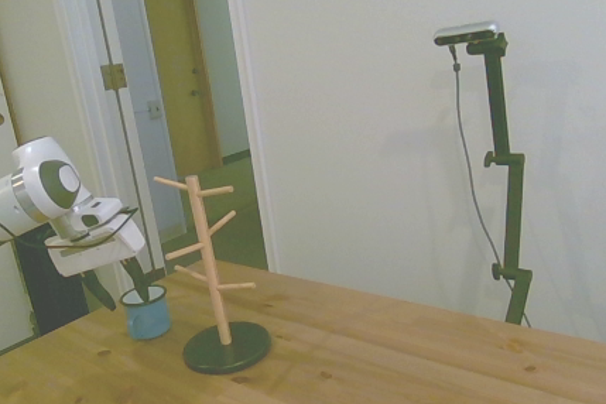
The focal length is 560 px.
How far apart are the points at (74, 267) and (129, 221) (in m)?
0.158
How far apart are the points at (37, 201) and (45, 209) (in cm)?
1.9
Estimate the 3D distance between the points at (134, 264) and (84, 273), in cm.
11.0
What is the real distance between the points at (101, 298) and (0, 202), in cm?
29.5
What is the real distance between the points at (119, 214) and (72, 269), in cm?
15.6
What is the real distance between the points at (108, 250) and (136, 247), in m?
0.059
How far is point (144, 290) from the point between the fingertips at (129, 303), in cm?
5.3
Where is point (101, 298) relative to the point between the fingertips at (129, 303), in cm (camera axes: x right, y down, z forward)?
-5.5, -0.8, 0.2
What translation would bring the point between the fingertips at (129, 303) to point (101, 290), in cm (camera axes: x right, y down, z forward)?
-5.4, -2.5, 0.0
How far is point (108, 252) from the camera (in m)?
1.011
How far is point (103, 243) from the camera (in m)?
1.006
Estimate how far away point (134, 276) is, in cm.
103.1
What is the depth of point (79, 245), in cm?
102.9
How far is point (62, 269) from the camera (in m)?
1.065
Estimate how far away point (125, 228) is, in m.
0.987
